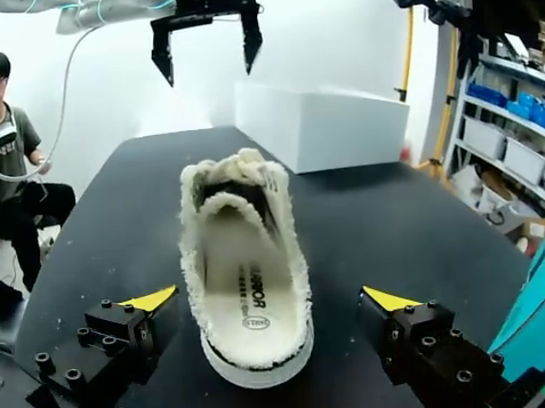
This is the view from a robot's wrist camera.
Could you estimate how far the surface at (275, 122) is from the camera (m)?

0.448 m.

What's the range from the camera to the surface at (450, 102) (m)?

1.427 m.

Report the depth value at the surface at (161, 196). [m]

0.333 m.

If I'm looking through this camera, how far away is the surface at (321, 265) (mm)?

228 mm.

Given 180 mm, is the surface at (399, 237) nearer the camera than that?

Nope.

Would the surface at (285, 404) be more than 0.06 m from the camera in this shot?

Yep.

